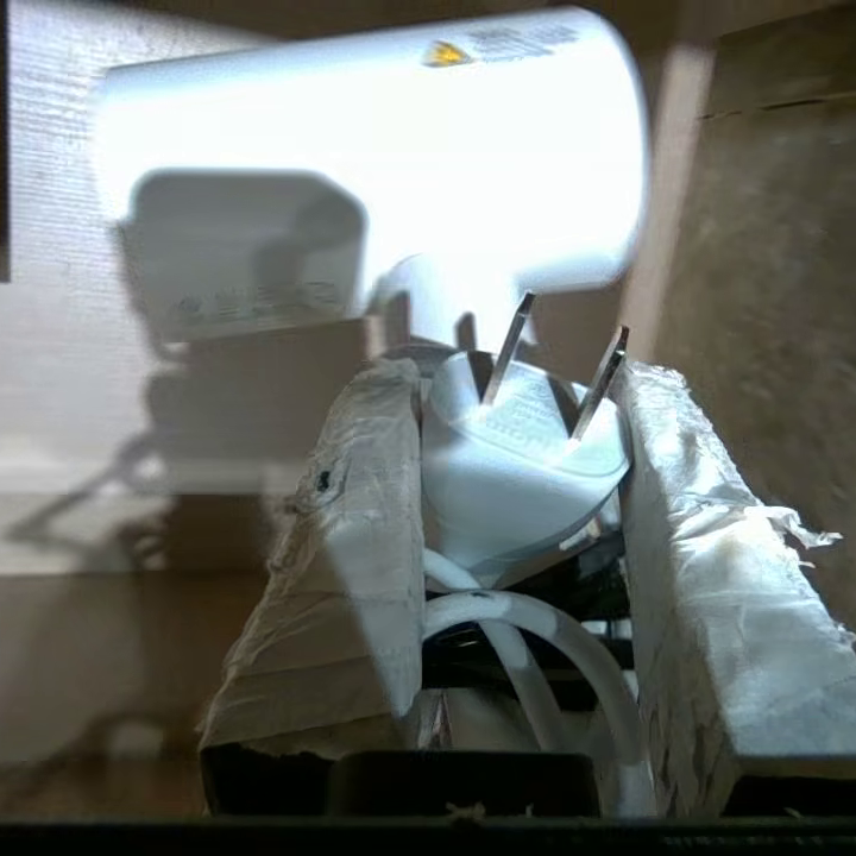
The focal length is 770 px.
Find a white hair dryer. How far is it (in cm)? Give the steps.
Location: (339, 174)
Edges: (122, 228), (646, 160)
Apparent size = √((646 − 122)² + (228 − 160)²) = 528 px
Physical size ≈ 11.4 cm
Depth = focal length × physical size ÷ apparent size = 770 × 11.4 ÷ 528 = 16.6 cm
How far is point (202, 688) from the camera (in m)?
0.338
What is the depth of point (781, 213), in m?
0.401
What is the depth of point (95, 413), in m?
0.376
